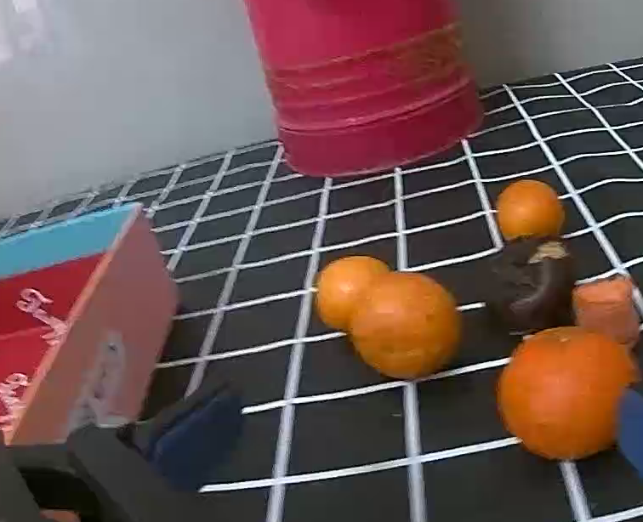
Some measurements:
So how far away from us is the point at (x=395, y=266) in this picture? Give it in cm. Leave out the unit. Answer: 29.0
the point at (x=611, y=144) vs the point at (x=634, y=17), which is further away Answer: point at (x=634, y=17)
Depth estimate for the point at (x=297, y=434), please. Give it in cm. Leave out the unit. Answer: 21.6
